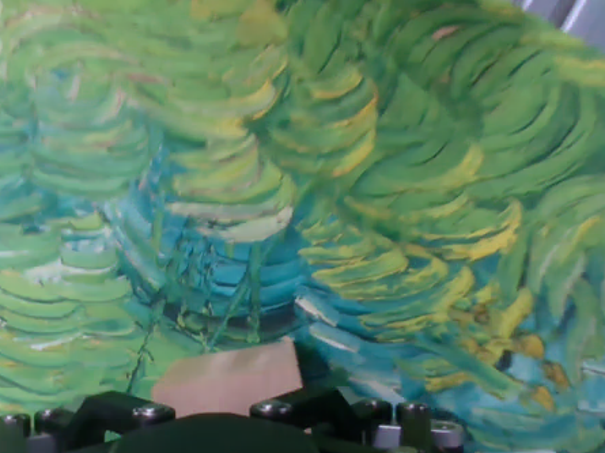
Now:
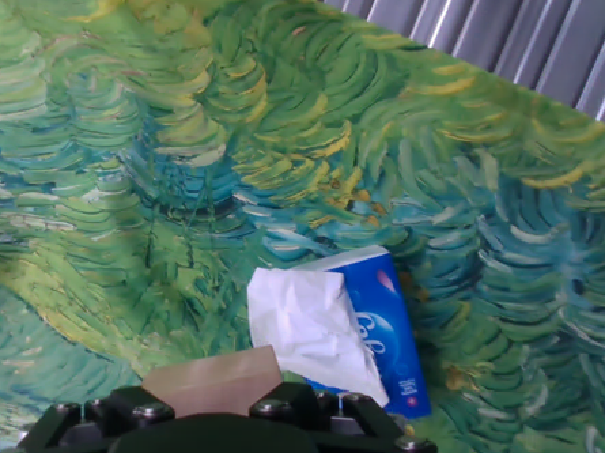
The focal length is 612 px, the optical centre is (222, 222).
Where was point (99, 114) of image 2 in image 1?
[79, 139]
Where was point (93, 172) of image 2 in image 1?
[56, 232]
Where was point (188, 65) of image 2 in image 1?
[241, 73]
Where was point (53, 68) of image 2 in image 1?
[14, 57]
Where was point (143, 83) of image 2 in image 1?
[160, 96]
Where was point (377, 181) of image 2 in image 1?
[559, 323]
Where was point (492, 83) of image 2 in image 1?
out of view
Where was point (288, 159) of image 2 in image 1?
[402, 253]
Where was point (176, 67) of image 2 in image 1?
[219, 74]
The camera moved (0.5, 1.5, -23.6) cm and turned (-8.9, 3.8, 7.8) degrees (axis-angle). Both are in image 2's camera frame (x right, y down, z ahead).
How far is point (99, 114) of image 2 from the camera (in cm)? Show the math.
Match in image 1: (79, 139)
Lens distortion: small
Corrected for the turn = (79, 139) rotated by (8.9, -3.8, -7.8) degrees = (13, 61)
Shift in x = 13 − 99 = -86 px
Pixels from centre = 13 − 222 = -209 px
Depth = (focal length × move right − pixels from centre × move ahead) ÷ shift = (612 × 0.5 − (-209) × (-23.6)) ÷ (-86) = (306 − 4932.4) ÷ (-86) = -4626.4 ÷ (-86) = 53.8 cm
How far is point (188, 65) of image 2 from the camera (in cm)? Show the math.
Match in image 1: (241, 73)
Lens distortion: small
Corrected for the turn = (241, 73) rotated by (8.9, -3.8, -7.8) degrees = (172, -31)
Shift in y = -31 − 65 = -96 px
Pixels from centre = -31 − 222 = -253 px
Depth = (focal length × move down − pixels from centre × move ahead) ÷ shift = (612 × 1.5 − (-253) × (-23.6)) ÷ (-96) = (918 − 5970.8) ÷ (-96) = -5052.8 ÷ (-96) = 52.6 cm
